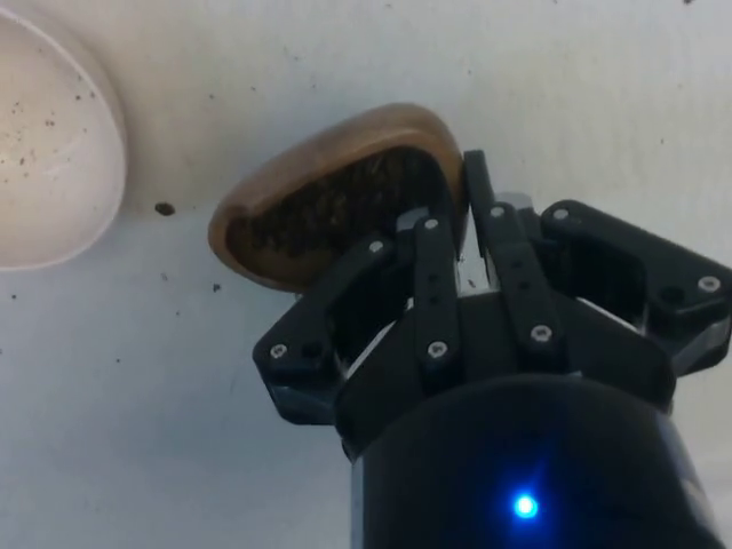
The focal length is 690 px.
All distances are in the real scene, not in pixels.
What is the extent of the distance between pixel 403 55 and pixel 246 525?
355 mm

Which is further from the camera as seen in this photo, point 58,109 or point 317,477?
point 317,477

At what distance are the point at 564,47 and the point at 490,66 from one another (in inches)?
1.34

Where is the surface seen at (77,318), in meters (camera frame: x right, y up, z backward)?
(-0.169, -0.018, -0.406)

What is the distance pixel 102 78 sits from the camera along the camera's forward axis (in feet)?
0.97

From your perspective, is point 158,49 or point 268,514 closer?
point 158,49

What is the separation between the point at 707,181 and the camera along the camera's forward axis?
1.173ft

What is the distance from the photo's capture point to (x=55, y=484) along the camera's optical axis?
1.592ft

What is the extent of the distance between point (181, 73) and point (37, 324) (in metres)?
0.18

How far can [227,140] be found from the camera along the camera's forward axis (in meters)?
0.34

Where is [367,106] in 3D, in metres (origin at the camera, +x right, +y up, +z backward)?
(0.000, 0.087, -0.336)

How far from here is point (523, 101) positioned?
1.098 feet

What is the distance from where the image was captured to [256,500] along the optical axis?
1.630 feet

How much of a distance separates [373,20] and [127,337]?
0.23 metres

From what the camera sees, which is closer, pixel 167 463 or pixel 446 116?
pixel 446 116

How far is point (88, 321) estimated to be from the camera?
1.336ft

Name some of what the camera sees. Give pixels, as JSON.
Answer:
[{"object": "cup", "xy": [332, 200]}]

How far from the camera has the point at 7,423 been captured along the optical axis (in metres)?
0.45
